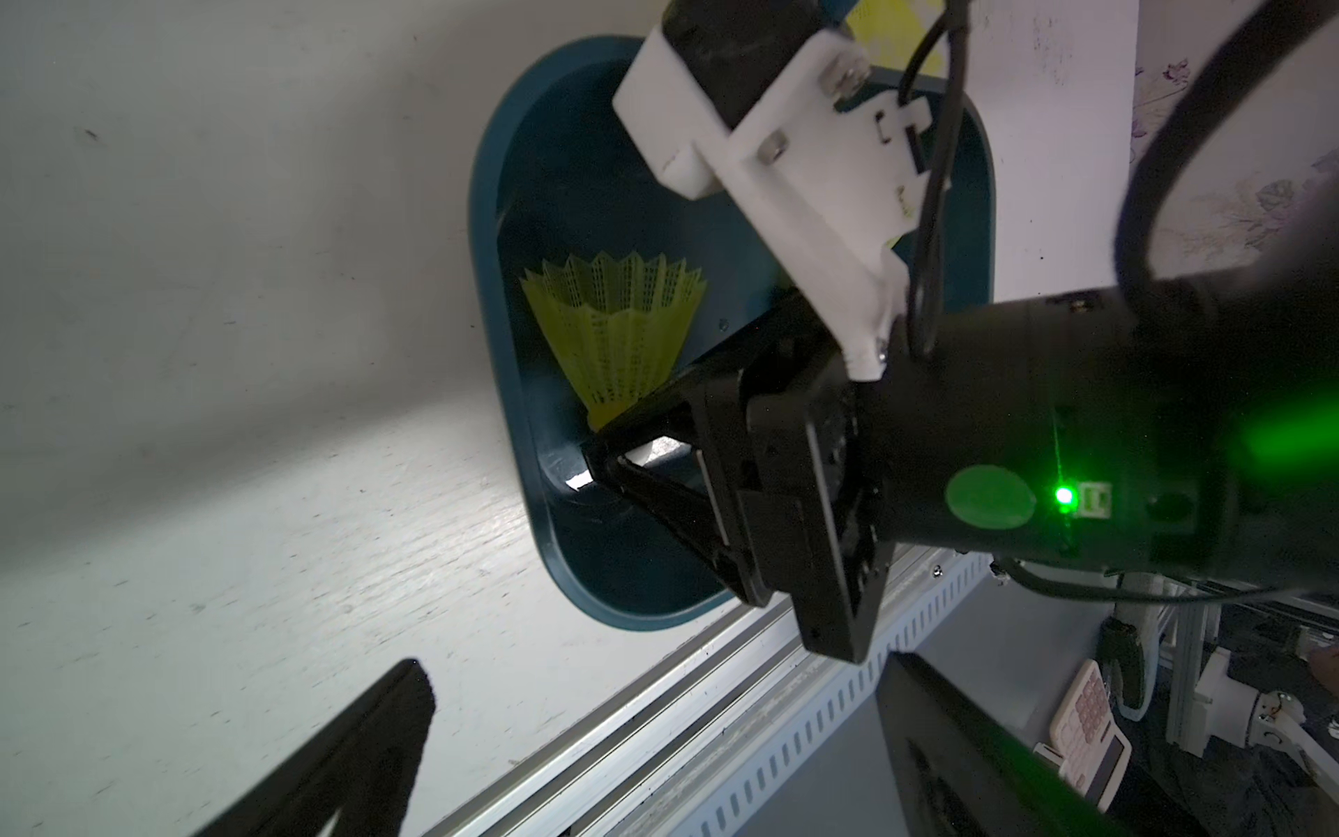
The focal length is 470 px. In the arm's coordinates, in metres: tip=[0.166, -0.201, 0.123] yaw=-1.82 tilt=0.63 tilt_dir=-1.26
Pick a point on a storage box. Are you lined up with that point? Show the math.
Storage box: pixel (486, 218)
Spot straight below the gripper: (576, 578)
Gap right in the image ≈ -0.021 m
Gap up in the image ≈ 0.090 m
Image right, in the arm's axes = (cos(yaw), sin(yaw)) = (cos(-1.82), sin(-1.82)) = (-0.247, -0.969)
Image up, in the arm's axes = (-sin(yaw), cos(yaw)) = (0.969, -0.247)
Move = gap right × image right + gap up × image up = -0.021 × (-0.247, -0.969) + 0.090 × (0.969, -0.247) = (0.092, -0.002) m
Goal = tip + move = (0.166, -0.201) + (0.092, -0.002) = (0.258, -0.203) m
Distance to move = √(0.092² + (-0.002)²) = 0.092 m
Lined up (within 0.02 m)? 0.092 ≥ 0.02, so no
